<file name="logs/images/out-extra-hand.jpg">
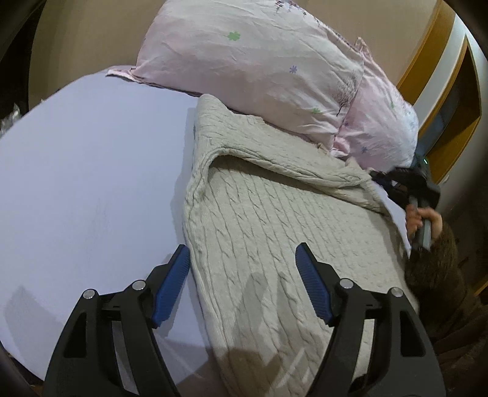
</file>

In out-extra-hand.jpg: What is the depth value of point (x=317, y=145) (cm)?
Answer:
Estimated at 41.4 cm.
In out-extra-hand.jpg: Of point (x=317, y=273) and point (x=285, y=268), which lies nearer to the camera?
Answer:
That's point (x=317, y=273).
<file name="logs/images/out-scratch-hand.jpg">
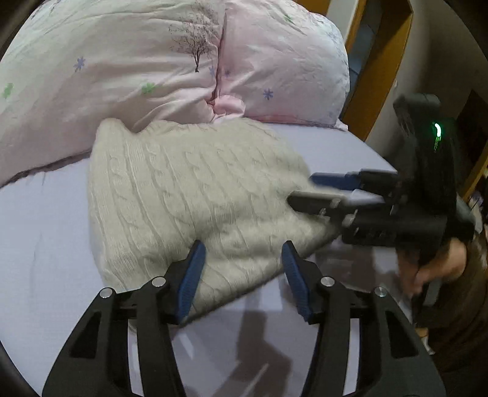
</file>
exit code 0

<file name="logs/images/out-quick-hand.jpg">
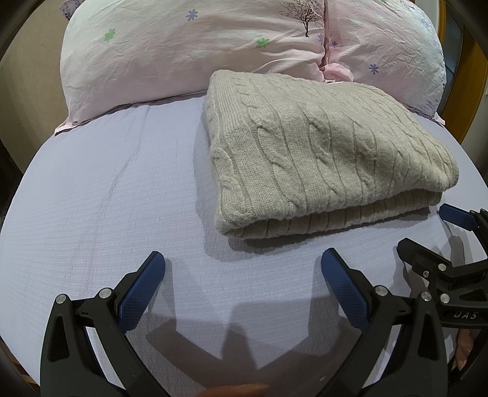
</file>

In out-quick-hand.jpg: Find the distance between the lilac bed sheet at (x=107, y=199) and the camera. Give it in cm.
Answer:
The lilac bed sheet at (x=107, y=199) sits about 14.2 cm away.
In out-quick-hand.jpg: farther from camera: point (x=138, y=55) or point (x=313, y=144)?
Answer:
Point (x=138, y=55) is the farther one.
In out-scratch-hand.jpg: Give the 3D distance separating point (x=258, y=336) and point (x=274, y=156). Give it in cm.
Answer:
That's roughly 16.4 cm.
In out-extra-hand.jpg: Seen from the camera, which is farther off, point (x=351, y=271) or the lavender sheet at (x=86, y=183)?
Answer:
Point (x=351, y=271) is further.
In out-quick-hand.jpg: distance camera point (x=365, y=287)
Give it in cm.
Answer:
Around 6.4 cm.
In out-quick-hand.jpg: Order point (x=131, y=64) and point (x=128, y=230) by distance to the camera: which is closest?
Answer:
That's point (x=128, y=230).
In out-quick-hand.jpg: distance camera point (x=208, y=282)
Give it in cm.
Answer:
Maybe 10.7 cm.
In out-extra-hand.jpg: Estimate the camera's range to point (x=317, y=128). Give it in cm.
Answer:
Maybe 39.1 cm.
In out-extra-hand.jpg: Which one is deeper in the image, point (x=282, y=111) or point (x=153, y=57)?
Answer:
I think point (x=282, y=111).
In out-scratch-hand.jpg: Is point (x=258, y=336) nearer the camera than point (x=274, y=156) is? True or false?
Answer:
true
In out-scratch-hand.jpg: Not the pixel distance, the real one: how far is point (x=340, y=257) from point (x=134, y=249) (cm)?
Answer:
Just about 19.5 cm.
